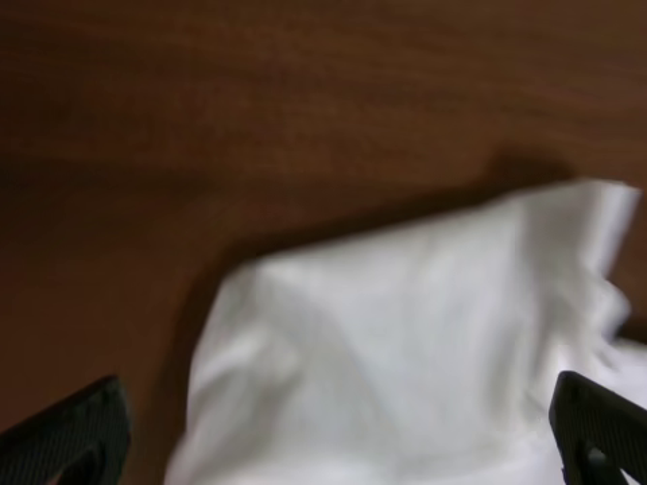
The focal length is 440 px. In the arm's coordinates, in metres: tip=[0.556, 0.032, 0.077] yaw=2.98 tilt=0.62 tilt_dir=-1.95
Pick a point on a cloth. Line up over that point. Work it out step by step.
Cloth: pixel (394, 337)
Where the gripper would land: (309, 356)
Offset right in the picture ≈ 0.035 m
Offset up in the picture ≈ 0.008 m
Picture right, in the arm's axes = (cos(yaw), sin(yaw)) = (cos(2.98), sin(2.98)) = (-0.987, 0.161)
Picture up, in the arm's axes = (-sin(yaw), cos(yaw)) = (-0.161, -0.987)
Move = offset right * picture right + offset up * picture up = 0.035 * (-0.987, 0.161) + 0.008 * (-0.161, -0.987) = (-0.036, -0.002) m
New position = tip + move = (0.556, 0.032) + (-0.036, -0.002) = (0.520, 0.030) m
Distance to move = sqrt((-0.036)^2 + (-0.002)^2) = 0.036 m
Already lined up (within 0.02 m)? 0.036 >= 0.02, so no
